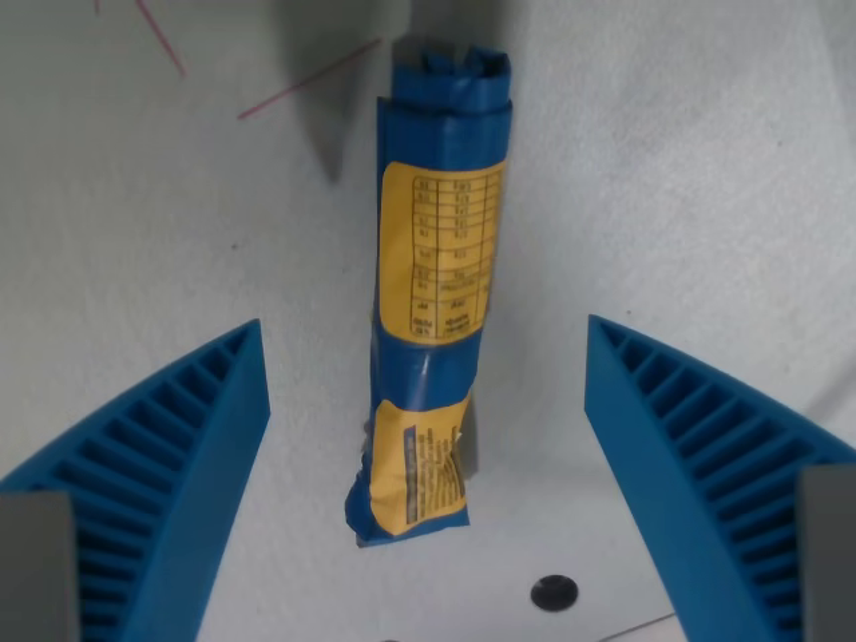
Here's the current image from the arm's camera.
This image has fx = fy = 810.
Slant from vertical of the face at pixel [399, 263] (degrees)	56
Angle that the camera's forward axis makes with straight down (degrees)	26
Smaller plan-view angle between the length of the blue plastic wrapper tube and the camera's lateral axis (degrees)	87
